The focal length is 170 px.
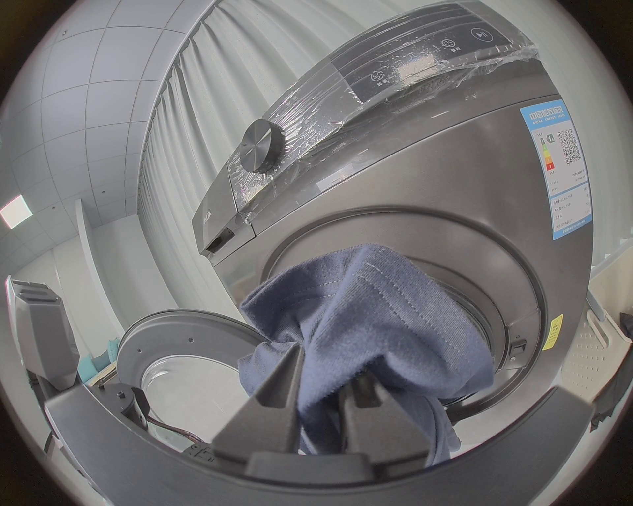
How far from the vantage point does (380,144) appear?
11.7cm

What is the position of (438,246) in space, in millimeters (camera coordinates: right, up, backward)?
(108, 6, -133)

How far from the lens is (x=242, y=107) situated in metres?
0.709

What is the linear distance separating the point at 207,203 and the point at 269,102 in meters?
0.761

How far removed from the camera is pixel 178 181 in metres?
1.253

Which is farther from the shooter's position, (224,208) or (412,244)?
(224,208)

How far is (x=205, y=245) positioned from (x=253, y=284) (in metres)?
0.132

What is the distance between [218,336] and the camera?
26.7 cm

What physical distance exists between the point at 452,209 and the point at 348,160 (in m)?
0.094

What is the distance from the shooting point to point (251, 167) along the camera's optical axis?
166 mm

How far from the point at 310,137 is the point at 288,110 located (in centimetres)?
4.7

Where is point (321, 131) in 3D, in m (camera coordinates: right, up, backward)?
(0.004, 0.104, -0.128)

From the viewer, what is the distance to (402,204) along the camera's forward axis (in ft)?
0.430

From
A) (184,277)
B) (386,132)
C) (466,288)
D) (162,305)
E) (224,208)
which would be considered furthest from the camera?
(162,305)

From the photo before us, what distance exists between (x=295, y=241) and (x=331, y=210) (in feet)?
0.212

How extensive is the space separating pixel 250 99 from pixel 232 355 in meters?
1.095

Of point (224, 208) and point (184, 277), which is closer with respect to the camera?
point (224, 208)

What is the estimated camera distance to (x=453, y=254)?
128 millimetres

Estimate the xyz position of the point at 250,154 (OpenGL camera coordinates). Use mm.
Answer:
(-73, 107, -164)

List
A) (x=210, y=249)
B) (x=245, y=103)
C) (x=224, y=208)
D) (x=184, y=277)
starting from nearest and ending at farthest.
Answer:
(x=224, y=208) → (x=210, y=249) → (x=245, y=103) → (x=184, y=277)

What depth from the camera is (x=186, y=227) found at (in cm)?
142.2

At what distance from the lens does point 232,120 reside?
76.4 centimetres

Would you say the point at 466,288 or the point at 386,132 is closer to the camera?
the point at 386,132
